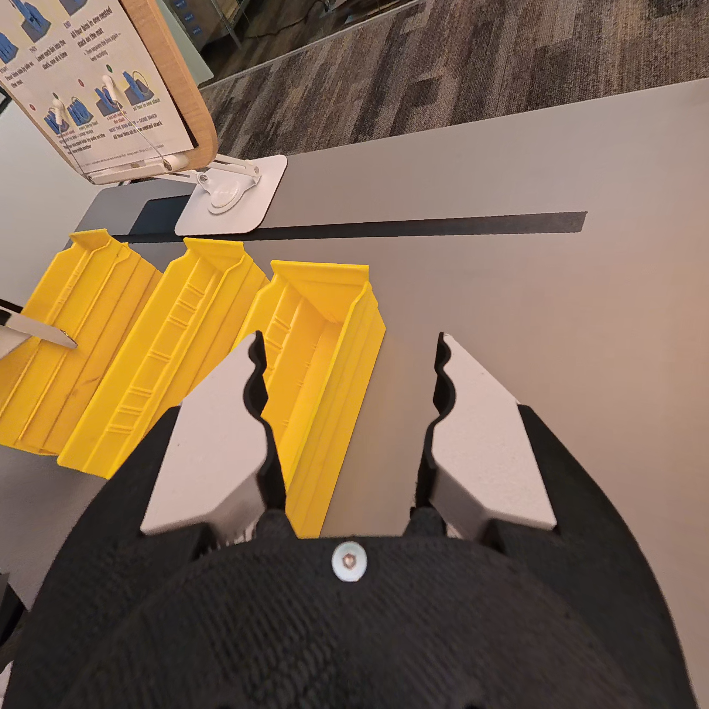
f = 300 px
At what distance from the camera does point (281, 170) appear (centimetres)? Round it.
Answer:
approx. 51 cm
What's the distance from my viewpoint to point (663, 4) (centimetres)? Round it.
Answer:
approx. 117 cm
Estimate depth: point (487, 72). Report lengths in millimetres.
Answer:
approx. 1426 mm
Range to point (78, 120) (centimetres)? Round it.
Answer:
approx. 39 cm
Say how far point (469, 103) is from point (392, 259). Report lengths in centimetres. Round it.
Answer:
approx. 157 cm
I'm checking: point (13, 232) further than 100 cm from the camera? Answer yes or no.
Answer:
yes
